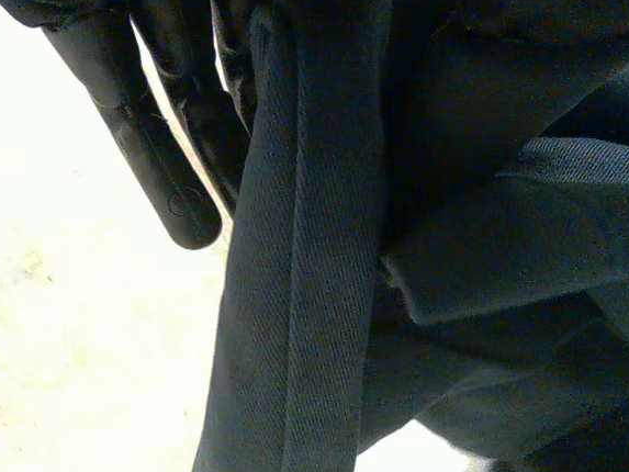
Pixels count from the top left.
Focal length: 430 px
Range to the point at (155, 452), in cm?
62.6
Give the depth of the point at (12, 90) relative to the camera. Answer in cm.
60.1
What's the distance to the point at (20, 419) from the camera position, in cm?
57.2
So how far away from us is the point at (104, 377) in this picture, in cm?
61.1
How far away from the viewer does the point at (24, 43) sit, in cm?
61.0
Estimate the distance from the camera to the point at (54, 165). Answer in cm.
61.2
